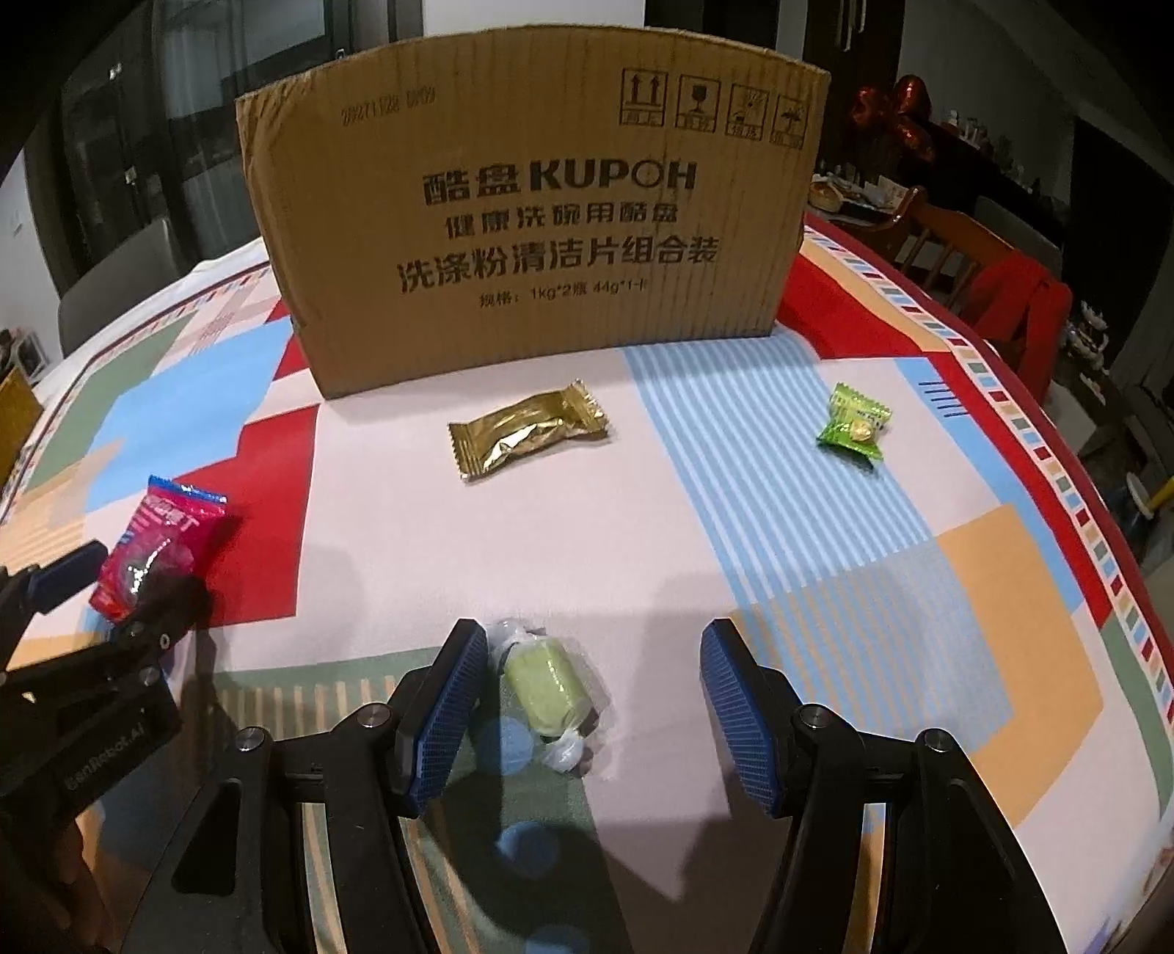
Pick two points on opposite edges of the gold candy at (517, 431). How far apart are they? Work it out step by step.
Actual size ≈ 5.9 cm
Edge pixels: (454, 453), (598, 405)
Size in the image = √((598 − 454)² + (453 − 405)²) = 152 px
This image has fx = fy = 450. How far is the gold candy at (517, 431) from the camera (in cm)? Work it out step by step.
Distance = focal length × actual size / size in the image = 450 × 5.9 / 152 = 17.5 cm
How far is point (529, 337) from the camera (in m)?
0.19
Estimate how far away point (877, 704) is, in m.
0.11
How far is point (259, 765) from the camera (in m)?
0.05
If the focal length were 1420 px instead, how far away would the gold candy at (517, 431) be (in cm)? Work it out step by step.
Distance = focal length × actual size / size in the image = 1420 × 5.9 / 152 = 55.1 cm
